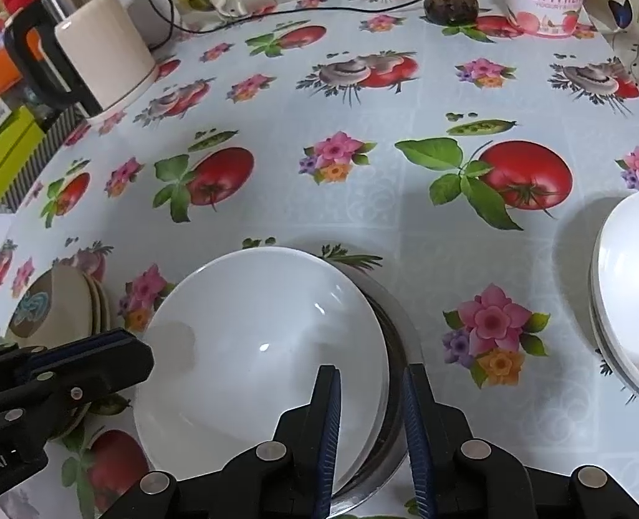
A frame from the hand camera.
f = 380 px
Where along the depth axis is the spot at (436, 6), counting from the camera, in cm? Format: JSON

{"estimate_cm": 35.3}

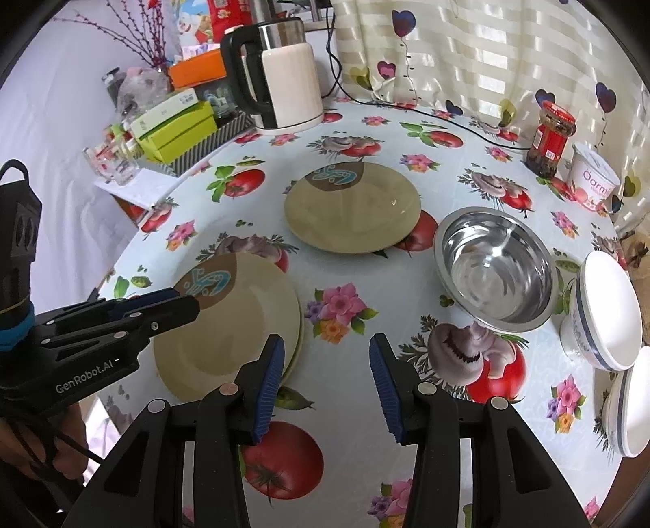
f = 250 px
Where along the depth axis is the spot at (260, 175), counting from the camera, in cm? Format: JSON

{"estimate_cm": 34.5}

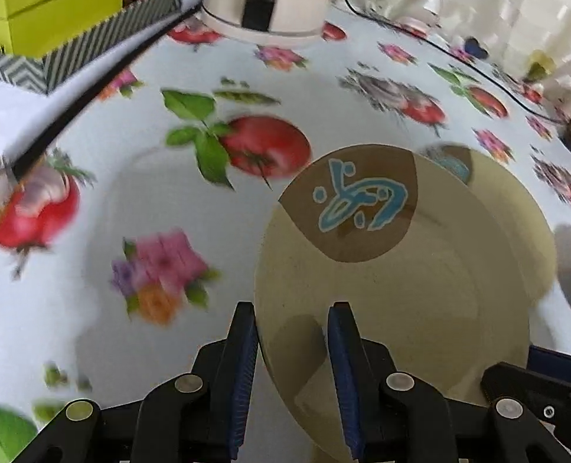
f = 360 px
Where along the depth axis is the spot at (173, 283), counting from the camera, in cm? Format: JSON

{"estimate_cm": 18.1}

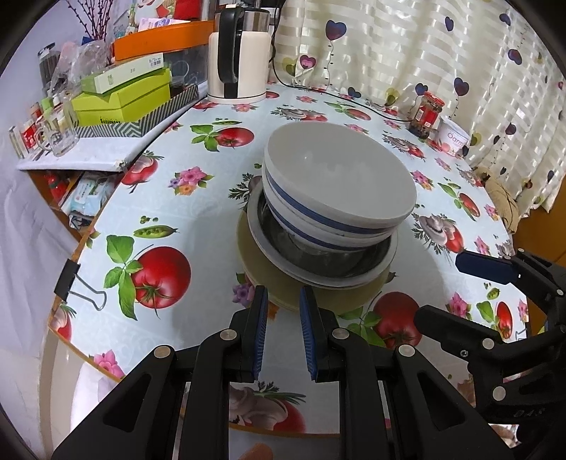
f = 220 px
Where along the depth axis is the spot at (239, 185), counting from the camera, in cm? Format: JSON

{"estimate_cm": 26.4}

